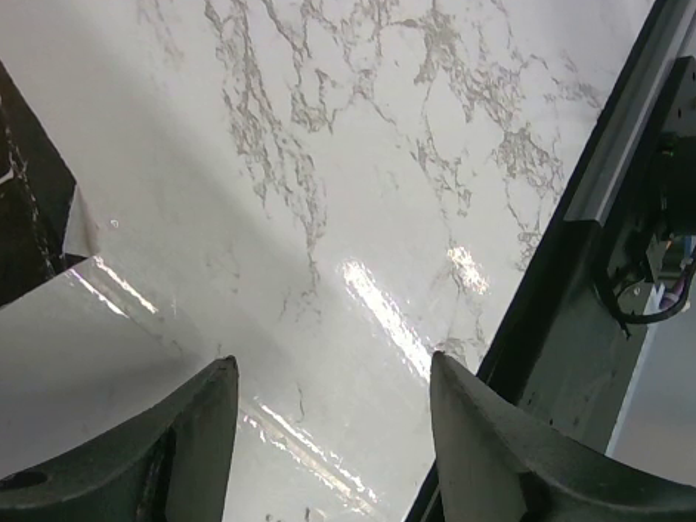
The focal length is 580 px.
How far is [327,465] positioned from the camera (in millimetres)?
187

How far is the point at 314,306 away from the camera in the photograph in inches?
7.11

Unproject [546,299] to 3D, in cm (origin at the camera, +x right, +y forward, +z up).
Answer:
(10.3, 30.2, -2.0)

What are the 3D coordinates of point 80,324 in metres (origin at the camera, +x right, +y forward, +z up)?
(-0.061, 0.130, -0.014)

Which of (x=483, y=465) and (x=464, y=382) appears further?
(x=464, y=382)

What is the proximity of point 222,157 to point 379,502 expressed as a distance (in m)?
0.13

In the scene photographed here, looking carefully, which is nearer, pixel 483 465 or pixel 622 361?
pixel 483 465

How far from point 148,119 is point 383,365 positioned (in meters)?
0.11

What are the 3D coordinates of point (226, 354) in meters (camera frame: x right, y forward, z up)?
(-0.033, 0.158, -0.026)

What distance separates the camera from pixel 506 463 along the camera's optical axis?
0.08m

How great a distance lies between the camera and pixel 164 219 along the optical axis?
0.473 ft

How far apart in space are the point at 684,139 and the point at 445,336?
237 mm

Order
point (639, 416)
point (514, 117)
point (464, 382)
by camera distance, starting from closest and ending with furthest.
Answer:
1. point (464, 382)
2. point (514, 117)
3. point (639, 416)

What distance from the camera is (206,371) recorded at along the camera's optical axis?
12.9 centimetres

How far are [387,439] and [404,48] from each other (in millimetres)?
139

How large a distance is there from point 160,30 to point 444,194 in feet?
0.40

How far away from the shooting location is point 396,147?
206 millimetres

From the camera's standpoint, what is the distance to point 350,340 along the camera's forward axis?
7.61 inches

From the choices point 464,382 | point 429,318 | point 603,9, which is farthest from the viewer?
point 603,9

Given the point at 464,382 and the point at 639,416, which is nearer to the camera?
the point at 464,382

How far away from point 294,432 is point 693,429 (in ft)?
1.52

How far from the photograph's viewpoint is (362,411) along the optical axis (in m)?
0.20

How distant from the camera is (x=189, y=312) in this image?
15.0cm
